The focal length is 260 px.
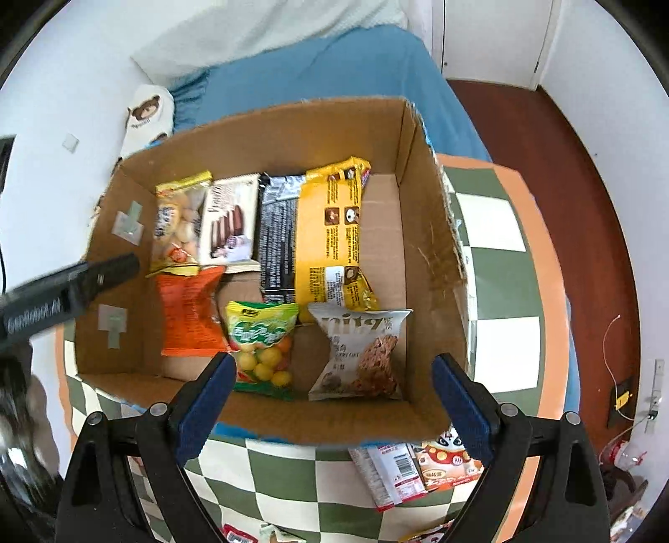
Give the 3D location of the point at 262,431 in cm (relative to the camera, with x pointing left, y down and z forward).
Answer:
(4.1, 8.5, 12.6)

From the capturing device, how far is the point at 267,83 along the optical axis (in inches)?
32.41

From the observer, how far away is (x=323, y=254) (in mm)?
215

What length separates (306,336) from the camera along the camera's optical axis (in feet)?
0.775

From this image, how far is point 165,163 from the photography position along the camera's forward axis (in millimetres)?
225

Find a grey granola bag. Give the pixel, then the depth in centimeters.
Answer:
[361,351], 19.0 centimeters

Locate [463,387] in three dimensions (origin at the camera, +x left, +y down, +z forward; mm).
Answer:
(-46, 38, 78)

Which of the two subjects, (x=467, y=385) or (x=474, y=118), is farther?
(x=474, y=118)

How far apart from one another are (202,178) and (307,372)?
23.9 cm

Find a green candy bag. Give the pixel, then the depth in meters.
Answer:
(261,343), 0.209 meters

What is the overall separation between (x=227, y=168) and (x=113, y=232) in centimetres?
16.0

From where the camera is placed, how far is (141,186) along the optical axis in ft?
0.820

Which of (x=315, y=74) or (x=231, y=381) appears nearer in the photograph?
(x=231, y=381)

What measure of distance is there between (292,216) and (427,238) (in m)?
0.120

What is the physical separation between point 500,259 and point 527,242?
53mm

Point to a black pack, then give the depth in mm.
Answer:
(278, 234), 229 mm

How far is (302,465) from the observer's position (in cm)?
22.0

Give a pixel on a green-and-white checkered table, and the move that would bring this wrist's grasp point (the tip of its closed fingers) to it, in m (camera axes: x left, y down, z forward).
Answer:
[497, 259], offset (-0.171, -0.060, 0.101)

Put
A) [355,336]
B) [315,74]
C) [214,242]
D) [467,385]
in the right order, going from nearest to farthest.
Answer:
[467,385], [355,336], [214,242], [315,74]

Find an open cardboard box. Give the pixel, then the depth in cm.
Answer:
[426, 234], 18.7 cm

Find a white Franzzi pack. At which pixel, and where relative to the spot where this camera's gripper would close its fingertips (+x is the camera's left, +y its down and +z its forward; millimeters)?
(232, 222), offset (106, -99, 120)

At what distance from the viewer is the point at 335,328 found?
198 mm

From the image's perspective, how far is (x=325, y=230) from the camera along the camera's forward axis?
0.716ft
